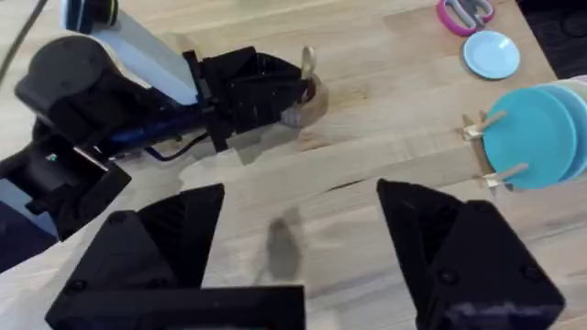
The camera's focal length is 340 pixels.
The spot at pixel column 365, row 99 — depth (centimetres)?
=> 47.0 cm
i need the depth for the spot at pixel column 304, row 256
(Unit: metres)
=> 0.408 m
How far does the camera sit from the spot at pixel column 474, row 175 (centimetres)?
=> 43.5 cm
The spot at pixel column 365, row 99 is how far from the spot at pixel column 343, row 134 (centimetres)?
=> 6.2 cm
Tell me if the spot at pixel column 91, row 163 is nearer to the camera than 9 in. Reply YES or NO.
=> NO
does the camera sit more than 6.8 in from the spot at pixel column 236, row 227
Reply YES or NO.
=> YES
